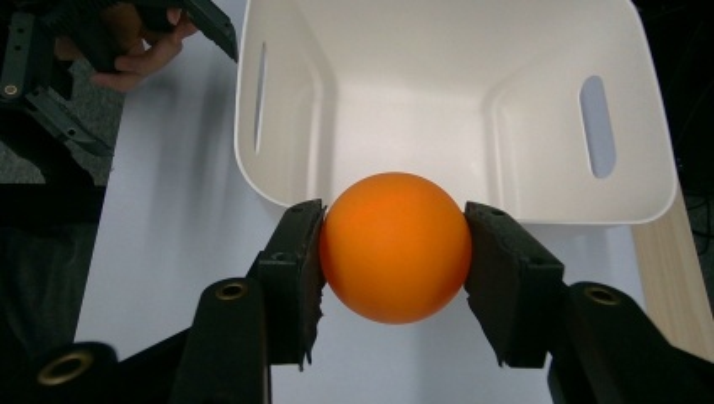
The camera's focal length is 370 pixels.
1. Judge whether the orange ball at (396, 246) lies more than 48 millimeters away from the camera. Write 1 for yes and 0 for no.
1
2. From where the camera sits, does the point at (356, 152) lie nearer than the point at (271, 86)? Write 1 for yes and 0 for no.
0
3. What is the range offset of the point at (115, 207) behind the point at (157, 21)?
60 millimeters
